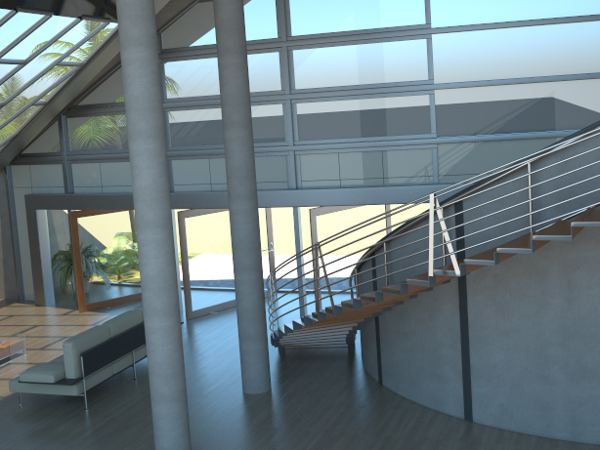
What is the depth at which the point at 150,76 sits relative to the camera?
868 cm

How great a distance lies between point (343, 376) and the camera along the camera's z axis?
38.9ft

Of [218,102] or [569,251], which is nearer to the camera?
[569,251]

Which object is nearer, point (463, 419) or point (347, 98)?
point (463, 419)

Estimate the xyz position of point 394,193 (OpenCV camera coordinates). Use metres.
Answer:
(1.55, -0.52, 14.21)

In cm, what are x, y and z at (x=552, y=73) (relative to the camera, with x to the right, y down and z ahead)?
(400, -240, 1363)

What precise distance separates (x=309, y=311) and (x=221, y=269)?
1.86 m

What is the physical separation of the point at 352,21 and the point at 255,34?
174cm

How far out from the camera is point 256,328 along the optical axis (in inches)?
443

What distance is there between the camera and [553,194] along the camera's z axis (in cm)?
885

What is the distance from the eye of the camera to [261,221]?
55.3 ft

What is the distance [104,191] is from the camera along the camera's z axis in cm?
1671

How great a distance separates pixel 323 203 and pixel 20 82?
5.38 metres

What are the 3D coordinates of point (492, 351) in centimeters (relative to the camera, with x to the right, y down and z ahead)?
(212, 139, 955)

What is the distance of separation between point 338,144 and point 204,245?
10.5 ft

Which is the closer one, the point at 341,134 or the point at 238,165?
the point at 238,165

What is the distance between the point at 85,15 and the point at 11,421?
602cm

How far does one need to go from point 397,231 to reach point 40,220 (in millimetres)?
9524

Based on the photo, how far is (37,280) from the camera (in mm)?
17575

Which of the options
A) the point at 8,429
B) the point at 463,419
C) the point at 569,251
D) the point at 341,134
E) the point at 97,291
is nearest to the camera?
the point at 569,251

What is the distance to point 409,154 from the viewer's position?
47.0 ft

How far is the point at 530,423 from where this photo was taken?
30.8 ft

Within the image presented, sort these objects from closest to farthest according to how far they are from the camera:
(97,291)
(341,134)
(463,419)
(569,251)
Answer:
(569,251)
(463,419)
(341,134)
(97,291)
